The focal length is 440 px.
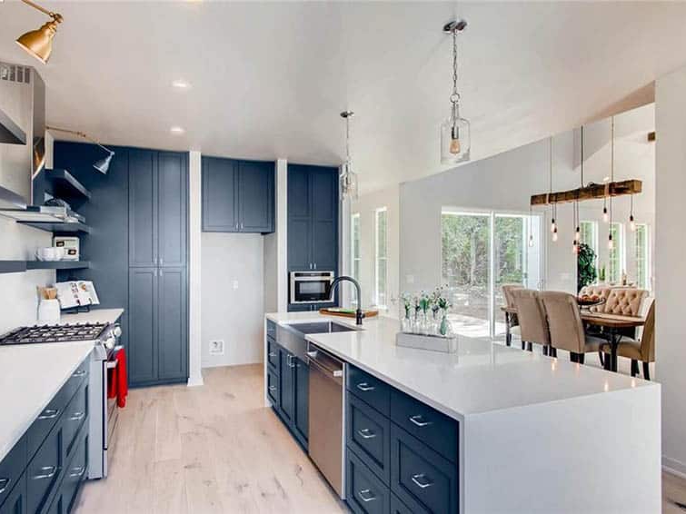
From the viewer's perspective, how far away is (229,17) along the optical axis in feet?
7.27

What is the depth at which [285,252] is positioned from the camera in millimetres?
5395

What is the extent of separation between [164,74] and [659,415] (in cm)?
321

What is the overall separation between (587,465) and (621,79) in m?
2.58

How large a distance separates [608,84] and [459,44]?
4.21 ft

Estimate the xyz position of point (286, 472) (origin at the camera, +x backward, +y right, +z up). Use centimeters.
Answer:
(-286, -37, -142)

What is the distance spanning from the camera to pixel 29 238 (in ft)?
11.6

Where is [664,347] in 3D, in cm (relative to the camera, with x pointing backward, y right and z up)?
(-291, 214, -60)

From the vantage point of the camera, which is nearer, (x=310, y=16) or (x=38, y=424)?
(x=38, y=424)

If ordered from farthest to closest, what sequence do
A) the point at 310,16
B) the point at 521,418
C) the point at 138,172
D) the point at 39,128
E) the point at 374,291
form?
the point at 374,291, the point at 138,172, the point at 39,128, the point at 310,16, the point at 521,418

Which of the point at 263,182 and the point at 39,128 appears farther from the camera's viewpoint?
the point at 263,182

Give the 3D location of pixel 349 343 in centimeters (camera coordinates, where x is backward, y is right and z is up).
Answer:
(-255, 4, -51)

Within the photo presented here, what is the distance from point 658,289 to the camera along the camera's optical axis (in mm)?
2941

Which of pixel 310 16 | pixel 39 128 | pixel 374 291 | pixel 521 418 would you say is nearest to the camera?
pixel 521 418

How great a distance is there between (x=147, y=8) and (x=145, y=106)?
4.89 ft

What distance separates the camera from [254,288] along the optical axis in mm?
5939

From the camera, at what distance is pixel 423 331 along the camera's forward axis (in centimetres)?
239

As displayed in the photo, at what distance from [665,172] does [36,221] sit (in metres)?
4.43

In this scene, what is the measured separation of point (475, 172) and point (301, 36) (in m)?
5.11

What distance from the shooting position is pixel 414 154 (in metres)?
4.97

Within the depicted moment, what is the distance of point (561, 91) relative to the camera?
3.15 metres

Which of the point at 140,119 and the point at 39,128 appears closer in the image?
the point at 39,128

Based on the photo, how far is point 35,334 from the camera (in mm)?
2802
